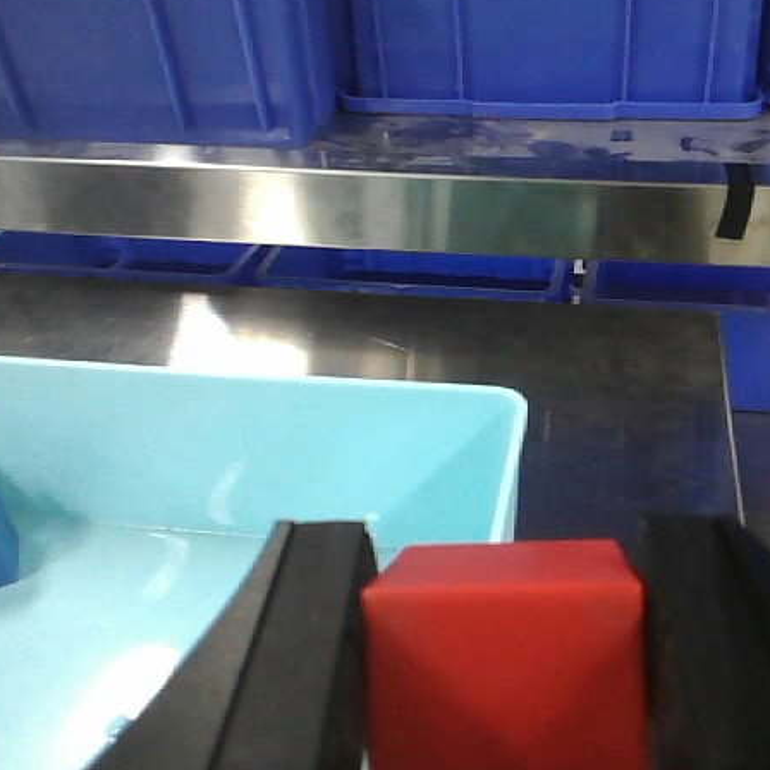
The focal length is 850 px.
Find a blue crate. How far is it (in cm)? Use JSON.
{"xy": [513, 38], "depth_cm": 68.7}
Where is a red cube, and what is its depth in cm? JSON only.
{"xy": [506, 681], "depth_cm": 9.8}
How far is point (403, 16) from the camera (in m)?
0.690
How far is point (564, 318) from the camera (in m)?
0.607
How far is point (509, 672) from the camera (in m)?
0.097
